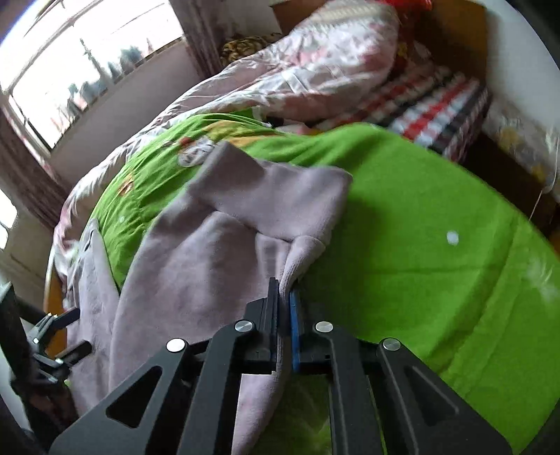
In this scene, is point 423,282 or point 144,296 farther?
point 144,296

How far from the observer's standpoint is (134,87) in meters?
1.15

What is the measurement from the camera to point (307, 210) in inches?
5.76

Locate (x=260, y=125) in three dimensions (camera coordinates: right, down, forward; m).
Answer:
(-0.028, -0.151, 0.280)

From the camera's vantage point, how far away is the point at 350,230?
147 mm

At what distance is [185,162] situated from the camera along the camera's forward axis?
25.1 cm

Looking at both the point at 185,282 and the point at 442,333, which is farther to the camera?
the point at 185,282

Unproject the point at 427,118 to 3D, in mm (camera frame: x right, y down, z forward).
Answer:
(423, -323, 444)

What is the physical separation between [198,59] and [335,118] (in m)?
1.53

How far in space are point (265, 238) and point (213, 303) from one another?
57mm

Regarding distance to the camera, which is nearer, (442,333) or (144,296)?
(442,333)

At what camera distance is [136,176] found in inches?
10.49

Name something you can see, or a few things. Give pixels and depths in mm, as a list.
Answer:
- pants (196, 280): 140 mm
- green blanket (420, 245): 125 mm

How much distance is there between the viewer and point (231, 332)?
7.3 centimetres

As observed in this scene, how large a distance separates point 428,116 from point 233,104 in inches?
21.31

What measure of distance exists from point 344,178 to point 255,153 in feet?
0.36

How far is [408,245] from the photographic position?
128mm

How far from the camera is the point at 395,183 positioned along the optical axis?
15.6cm
